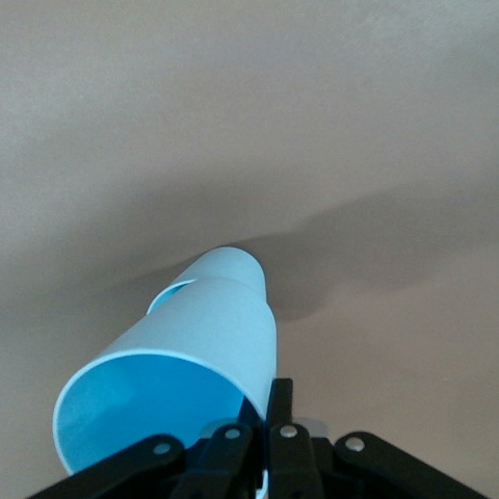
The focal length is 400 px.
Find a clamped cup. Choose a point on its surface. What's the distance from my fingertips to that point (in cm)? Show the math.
Where the fingertips would meet: pixel (271, 397), depth ≈ 16.4 cm
Clamped cup: pixel (177, 391), depth ≈ 19.5 cm
Ahead = object depth - fingertip depth = 19.5 - 16.4 = 3.1 cm
Right of the fingertips ≈ -4.8 cm
Down from the fingertips ≈ 0.9 cm
Distance = √(ahead² + right² + down²) = √(3.1² + (-4.8)² + 0.9²) = 5.8 cm
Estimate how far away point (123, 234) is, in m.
0.305
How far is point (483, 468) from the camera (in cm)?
38.2
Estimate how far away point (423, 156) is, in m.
0.281
